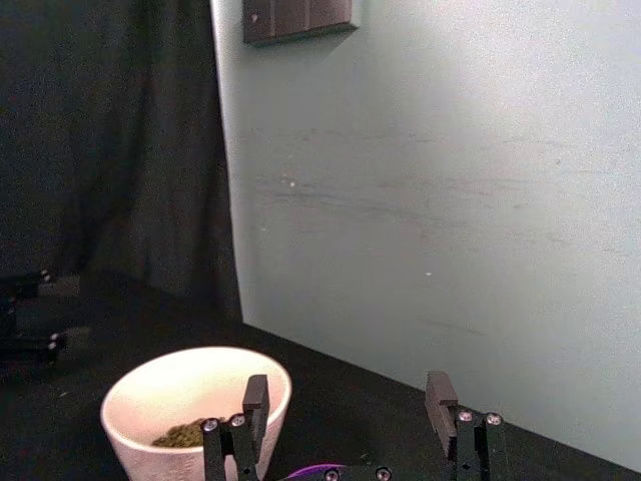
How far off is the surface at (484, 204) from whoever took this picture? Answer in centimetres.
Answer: approximately 65.0 cm
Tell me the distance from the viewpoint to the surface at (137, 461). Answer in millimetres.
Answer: approximately 245 mm
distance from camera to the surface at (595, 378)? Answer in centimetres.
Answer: approximately 60.1 cm
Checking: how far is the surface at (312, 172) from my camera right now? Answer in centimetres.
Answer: approximately 84.0 cm
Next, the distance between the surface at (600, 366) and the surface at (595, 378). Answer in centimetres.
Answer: approximately 2.2 cm
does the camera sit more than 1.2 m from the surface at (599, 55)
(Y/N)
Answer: N
